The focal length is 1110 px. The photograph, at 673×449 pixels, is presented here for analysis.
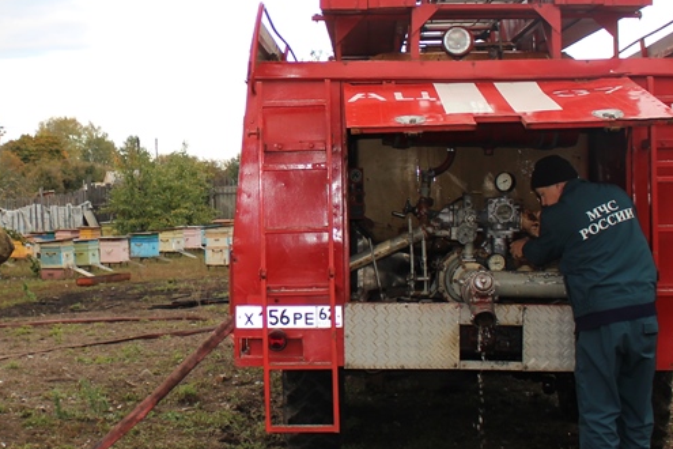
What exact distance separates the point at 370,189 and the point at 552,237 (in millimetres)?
2098

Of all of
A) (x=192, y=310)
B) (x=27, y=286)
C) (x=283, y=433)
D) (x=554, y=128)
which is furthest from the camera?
(x=27, y=286)

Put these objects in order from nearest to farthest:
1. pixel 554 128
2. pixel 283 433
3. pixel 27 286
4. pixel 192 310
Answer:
pixel 554 128
pixel 283 433
pixel 192 310
pixel 27 286

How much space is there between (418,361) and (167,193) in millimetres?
27975

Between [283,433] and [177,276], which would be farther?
[177,276]

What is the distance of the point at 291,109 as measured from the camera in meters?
6.35

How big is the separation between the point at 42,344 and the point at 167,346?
1.59 m

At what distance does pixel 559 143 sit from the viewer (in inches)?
298

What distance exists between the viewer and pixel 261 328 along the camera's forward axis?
20.6ft

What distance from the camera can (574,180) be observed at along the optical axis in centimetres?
635

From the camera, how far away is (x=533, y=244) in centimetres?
642

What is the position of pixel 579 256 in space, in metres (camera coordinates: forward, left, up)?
(6.16, -1.27, -0.17)

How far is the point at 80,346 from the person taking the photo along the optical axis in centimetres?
1257

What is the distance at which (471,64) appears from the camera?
6576 millimetres

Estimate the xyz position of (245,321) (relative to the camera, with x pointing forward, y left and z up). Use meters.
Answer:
(6.33, 0.52, -0.55)

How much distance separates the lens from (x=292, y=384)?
6755 millimetres

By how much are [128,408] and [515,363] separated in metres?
3.98

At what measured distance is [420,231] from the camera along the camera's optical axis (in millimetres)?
7272

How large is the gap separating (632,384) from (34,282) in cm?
1992

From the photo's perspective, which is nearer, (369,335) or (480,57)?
(369,335)

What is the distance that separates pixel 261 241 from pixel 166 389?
1.91 metres

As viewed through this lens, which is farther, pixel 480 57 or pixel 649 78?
pixel 480 57

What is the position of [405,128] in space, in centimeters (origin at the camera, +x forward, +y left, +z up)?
(601, -36, 51)
